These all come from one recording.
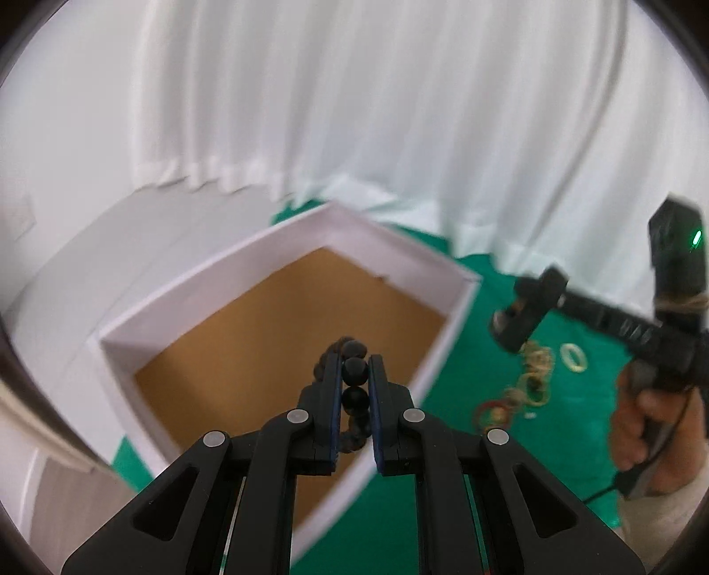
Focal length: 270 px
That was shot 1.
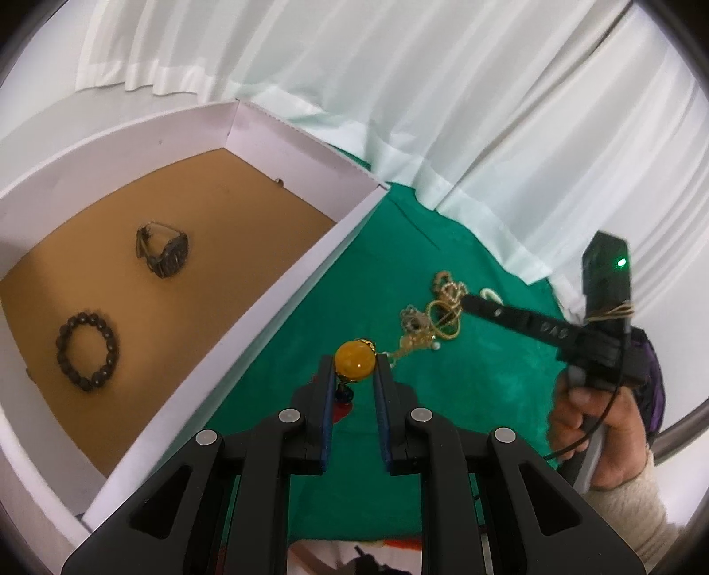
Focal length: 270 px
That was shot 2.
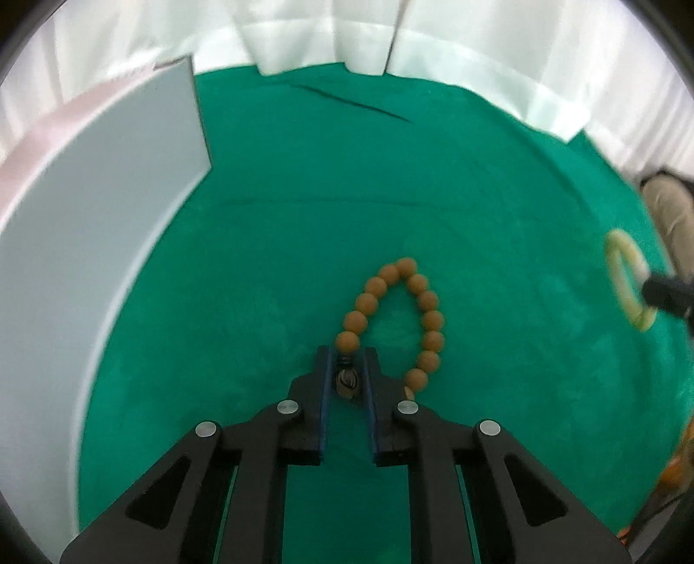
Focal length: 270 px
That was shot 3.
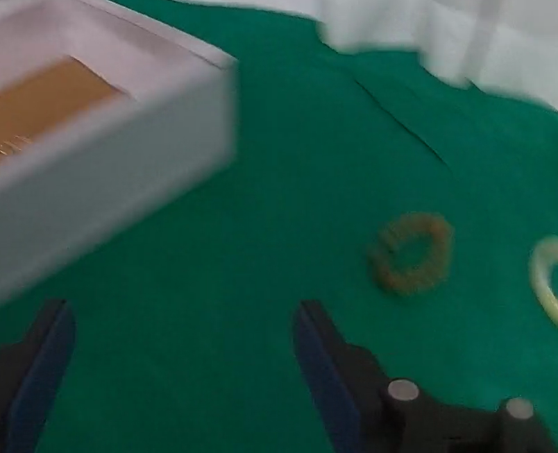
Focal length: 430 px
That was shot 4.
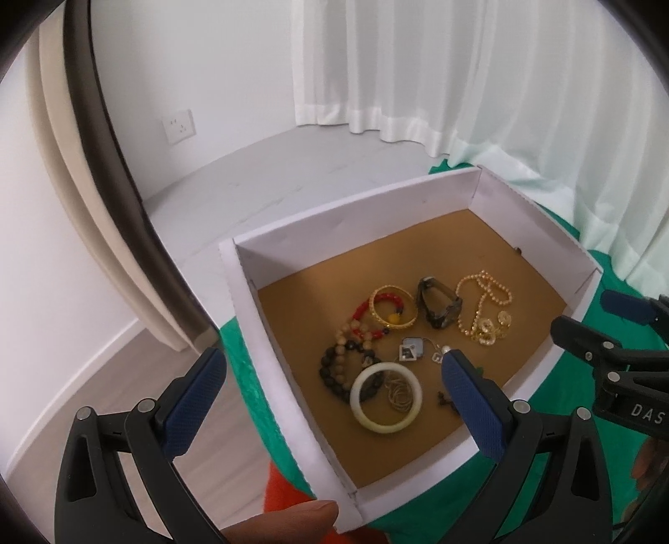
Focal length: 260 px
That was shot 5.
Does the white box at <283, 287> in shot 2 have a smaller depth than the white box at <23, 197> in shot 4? yes
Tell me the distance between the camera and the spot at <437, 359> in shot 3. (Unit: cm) 12.9 centimeters
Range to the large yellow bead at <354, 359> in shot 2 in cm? 11.1 centimeters
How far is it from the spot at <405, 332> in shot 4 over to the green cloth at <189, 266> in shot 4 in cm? 15.8 centimeters
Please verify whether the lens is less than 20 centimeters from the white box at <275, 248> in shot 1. no
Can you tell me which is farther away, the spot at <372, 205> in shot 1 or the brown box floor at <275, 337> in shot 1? the spot at <372, 205> in shot 1
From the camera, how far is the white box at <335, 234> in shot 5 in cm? 36.0 centimeters
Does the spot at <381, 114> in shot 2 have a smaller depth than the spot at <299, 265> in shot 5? no
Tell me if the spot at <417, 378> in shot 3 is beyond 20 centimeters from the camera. no
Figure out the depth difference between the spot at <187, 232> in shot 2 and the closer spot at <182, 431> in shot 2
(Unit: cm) 17.2 centimeters
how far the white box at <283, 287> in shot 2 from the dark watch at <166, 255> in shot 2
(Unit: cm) 13.9 centimeters
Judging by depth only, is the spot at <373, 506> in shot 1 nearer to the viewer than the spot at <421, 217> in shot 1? yes
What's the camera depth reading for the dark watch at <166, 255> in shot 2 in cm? 21.6 centimeters
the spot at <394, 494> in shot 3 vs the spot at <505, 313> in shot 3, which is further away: the spot at <505, 313> in shot 3
